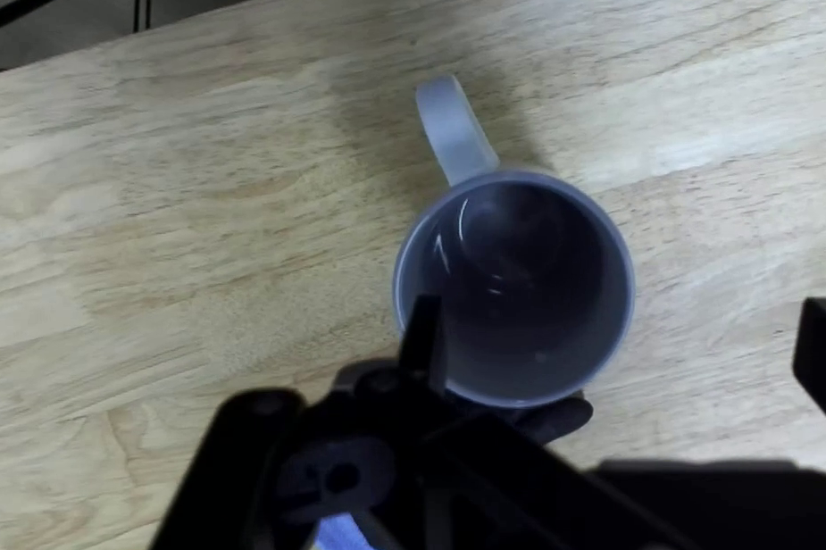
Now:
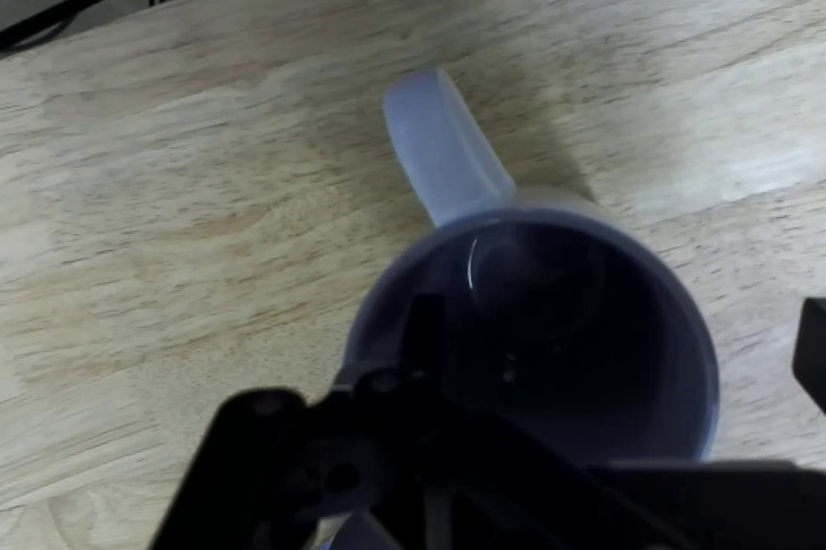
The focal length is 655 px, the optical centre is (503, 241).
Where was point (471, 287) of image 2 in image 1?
[461, 239]
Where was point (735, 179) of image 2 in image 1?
[661, 160]
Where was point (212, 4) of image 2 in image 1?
[260, 11]
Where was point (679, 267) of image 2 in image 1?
[620, 225]
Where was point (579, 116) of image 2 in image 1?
[546, 108]
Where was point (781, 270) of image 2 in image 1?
[694, 229]
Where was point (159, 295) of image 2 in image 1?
[208, 243]
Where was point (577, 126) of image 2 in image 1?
[544, 116]
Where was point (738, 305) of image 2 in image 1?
[663, 255]
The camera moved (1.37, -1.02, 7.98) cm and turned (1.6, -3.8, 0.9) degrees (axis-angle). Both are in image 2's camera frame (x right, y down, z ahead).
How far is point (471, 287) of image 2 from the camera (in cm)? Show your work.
In image 1: (461, 239)
Lens distortion: small
With the camera's turn undone = (461, 239) rotated by (-1.6, 3.8, -0.9) degrees = (505, 258)
Disparity in x = 505 - 471 = 34 px
Pixels from centre = 505 - 503 = 2 px
Depth = (focal length * move right - pixels from centre * move ahead) / disparity = (655 * 1.37 - 2 * 7.98) / 34 = (897.35 - 15.96) / 34 = 881.39 / 34 = 25.9 cm
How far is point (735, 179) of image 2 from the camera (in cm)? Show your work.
In image 1: (661, 160)
Lens distortion: small
With the camera's turn undone = (661, 160) rotated by (-1.6, 3.8, -0.9) degrees = (706, 174)
Disparity in x = 706 - 735 = -29 px
Pixels from centre = 706 - 503 = 203 px
Depth = (focal length * move right - pixels from centre * move ahead) / disparity = (655 * 1.37 - 203 * 7.98) / (-29) = (897.35 - 1619.94) / (-29) = -722.59 / (-29) = 24.9 cm
